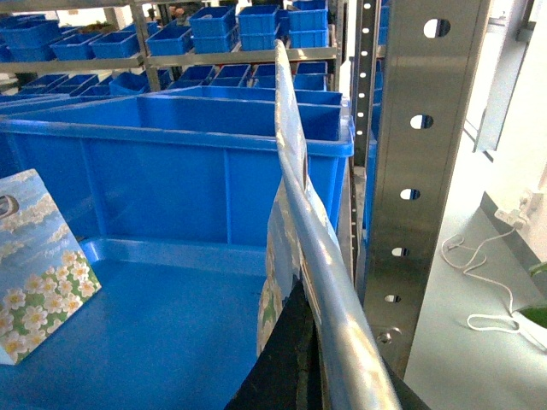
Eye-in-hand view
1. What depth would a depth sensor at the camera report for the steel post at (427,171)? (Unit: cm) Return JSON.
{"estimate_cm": 21.0}
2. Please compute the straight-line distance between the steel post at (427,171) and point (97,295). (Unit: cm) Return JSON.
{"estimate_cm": 37.8}
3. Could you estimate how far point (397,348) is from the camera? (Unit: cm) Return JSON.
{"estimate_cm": 29.9}
